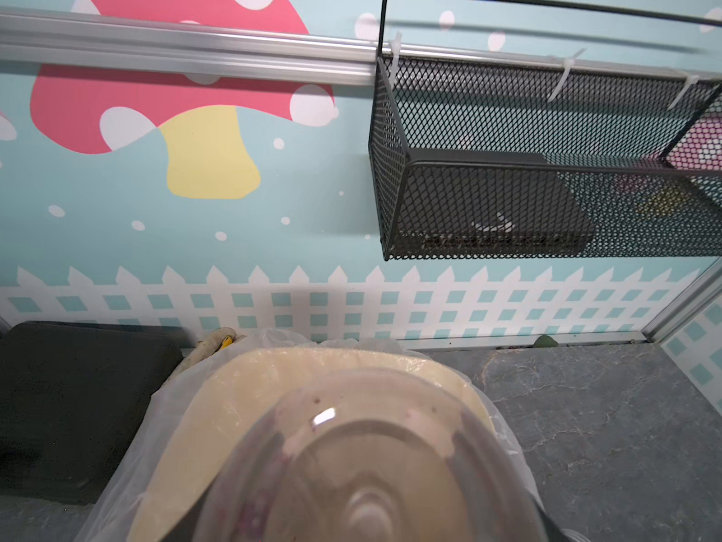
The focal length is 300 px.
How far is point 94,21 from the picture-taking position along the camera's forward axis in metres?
0.231

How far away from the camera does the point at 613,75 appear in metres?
0.287

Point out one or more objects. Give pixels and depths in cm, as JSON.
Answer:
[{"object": "jar", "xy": [351, 469], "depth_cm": 7.4}]

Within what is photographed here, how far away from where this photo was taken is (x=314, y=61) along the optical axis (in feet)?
0.865

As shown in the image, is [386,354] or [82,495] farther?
[82,495]

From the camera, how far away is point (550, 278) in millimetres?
537

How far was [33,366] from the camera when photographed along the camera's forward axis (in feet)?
1.347

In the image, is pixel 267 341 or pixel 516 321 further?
pixel 516 321

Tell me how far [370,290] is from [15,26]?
442 millimetres

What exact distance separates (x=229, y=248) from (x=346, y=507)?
0.407 meters

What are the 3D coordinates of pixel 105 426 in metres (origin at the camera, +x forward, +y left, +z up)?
(0.371, 0.305, -0.173)

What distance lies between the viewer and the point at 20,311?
1.465 ft

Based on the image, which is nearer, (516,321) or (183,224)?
(183,224)

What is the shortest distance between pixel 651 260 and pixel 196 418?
2.354ft

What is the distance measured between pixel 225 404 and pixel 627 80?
1.462ft

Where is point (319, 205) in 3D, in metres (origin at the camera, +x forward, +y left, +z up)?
(0.396, 0.054, 0.081)

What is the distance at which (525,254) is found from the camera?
0.779 ft

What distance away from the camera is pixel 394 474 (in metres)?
0.072
